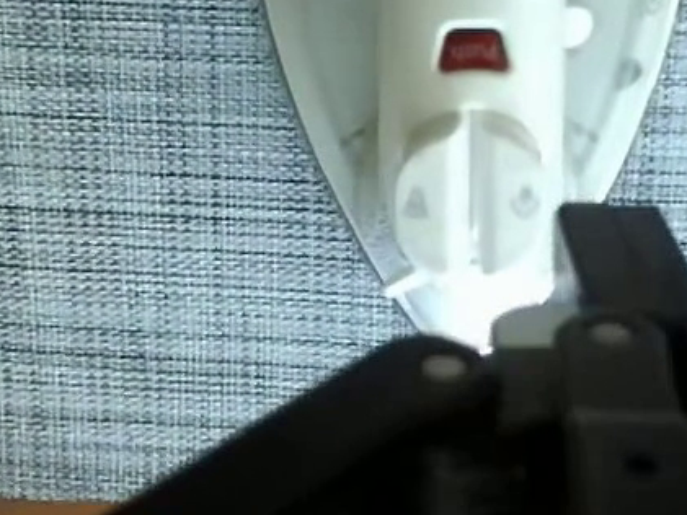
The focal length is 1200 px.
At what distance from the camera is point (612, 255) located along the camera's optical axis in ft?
0.485

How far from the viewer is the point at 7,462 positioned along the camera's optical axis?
0.386 metres

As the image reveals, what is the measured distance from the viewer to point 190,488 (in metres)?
0.105

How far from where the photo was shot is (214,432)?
0.375 metres

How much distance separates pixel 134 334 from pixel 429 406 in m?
0.260

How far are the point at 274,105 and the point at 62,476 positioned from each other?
140 millimetres

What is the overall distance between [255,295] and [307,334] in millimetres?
19

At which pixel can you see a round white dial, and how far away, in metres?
[469,193], 0.204 metres

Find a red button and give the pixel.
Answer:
[474,49]

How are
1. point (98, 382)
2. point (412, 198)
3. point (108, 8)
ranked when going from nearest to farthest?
1. point (412, 198)
2. point (108, 8)
3. point (98, 382)

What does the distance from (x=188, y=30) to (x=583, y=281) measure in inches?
8.11

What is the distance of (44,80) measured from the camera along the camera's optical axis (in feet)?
1.101

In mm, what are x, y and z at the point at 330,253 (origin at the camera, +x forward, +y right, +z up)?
(348, -4, 2)

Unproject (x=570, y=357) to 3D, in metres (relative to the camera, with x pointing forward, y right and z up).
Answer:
(0.124, 0.023, -0.010)

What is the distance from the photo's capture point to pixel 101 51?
0.330m

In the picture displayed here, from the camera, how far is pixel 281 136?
335 millimetres

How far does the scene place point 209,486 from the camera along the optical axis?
105 millimetres

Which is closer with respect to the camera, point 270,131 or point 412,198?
point 412,198
